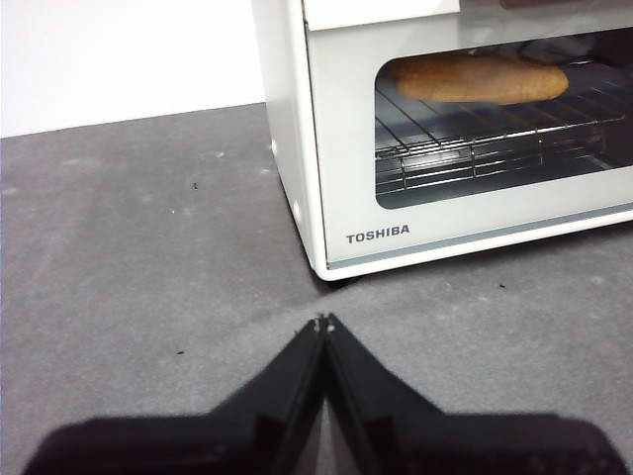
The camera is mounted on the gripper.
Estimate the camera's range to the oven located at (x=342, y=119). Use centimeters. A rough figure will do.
About 23 cm.
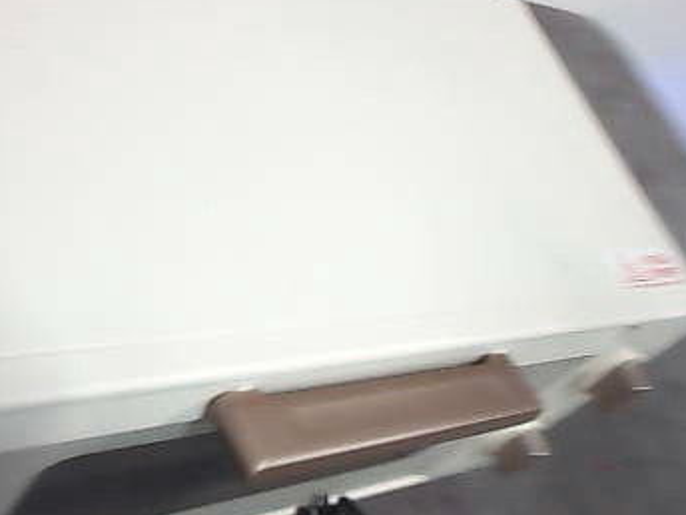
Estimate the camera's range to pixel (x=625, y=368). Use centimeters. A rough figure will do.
About 43 cm.
